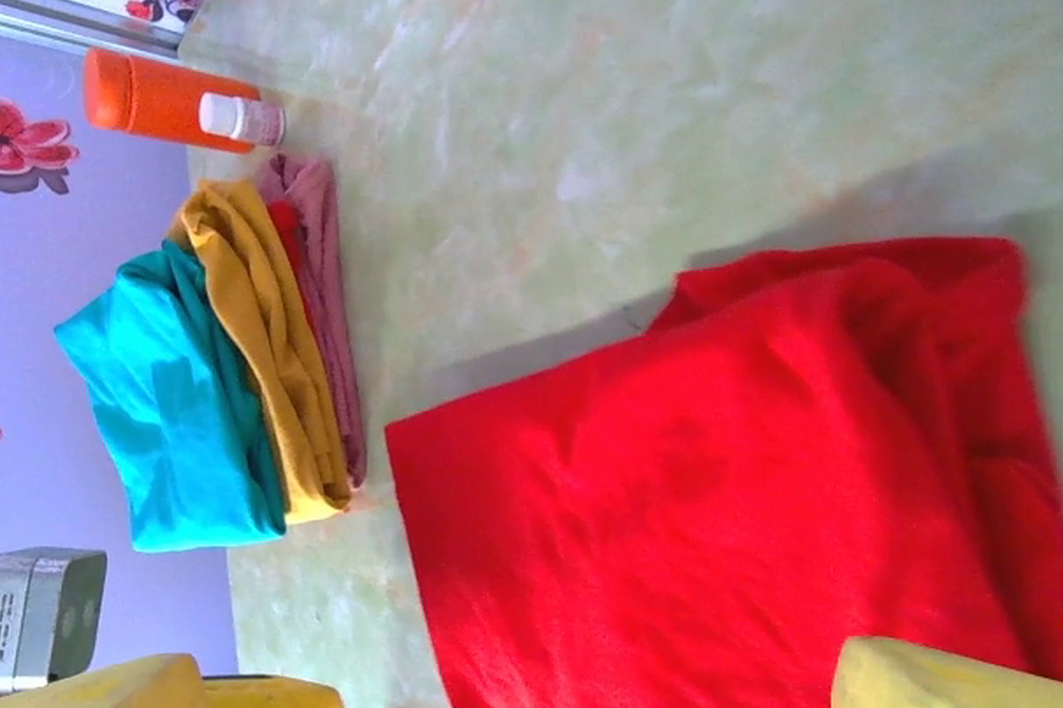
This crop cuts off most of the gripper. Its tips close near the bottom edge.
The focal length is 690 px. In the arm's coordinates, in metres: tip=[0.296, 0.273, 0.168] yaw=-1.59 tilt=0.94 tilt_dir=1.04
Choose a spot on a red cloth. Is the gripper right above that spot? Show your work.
Red cloth: at (730, 552)
Where the gripper would land: (873, 545)
Error right in the image ≈ -0.041 m
Error up in the image ≈ -0.009 m
Image right, in the arm's axes = (cos(yaw), sin(yaw)) = (cos(-1.59), sin(-1.59)) = (-0.019, -1.000)
Image up, in the arm's axes = (-sin(yaw), cos(yaw)) = (1.000, -0.019)
Move = error right × image right + error up × image up = -0.041 × (-0.019, -1.000) + (-0.009) × (1.000, -0.019) = (-0.008, 0.041) m
New position = tip + move = (0.296, 0.273) + (-0.008, 0.041) = (0.288, 0.314) m
Length of the move = √((-0.008)² + 0.041²) = 0.042 m
Lined up (within 0.02 m)? 0.042 ≥ 0.02, so no
